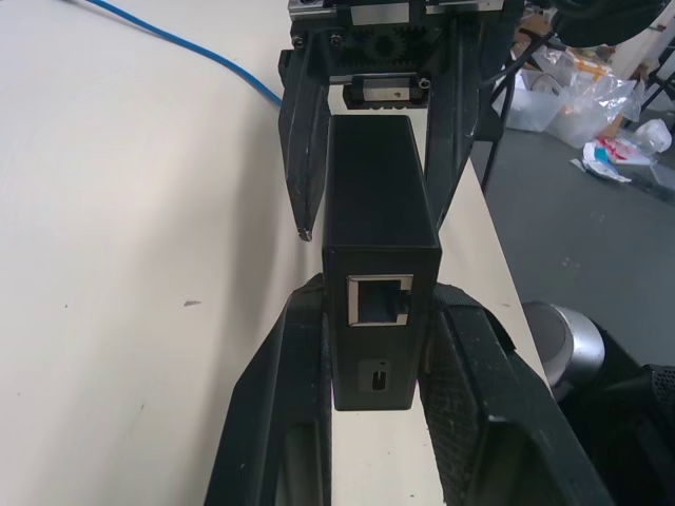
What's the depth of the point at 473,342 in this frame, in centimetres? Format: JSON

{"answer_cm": 6.8}

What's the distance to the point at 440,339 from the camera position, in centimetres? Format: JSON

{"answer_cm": 7.4}

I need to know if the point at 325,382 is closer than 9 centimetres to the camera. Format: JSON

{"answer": true}

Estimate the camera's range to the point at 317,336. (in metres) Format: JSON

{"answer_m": 0.071}

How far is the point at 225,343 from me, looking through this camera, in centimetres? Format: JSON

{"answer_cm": 17.0}

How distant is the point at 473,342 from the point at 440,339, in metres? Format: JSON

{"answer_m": 0.008}

